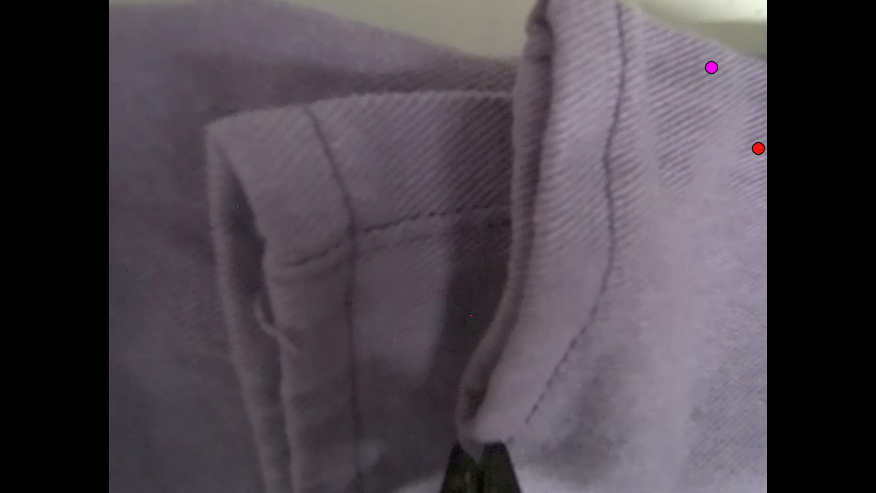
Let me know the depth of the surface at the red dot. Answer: The depth is 9.1 cm.
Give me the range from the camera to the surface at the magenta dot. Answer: 8.5 cm.
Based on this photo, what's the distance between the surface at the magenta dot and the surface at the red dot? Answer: Best guess: 2.1 cm.
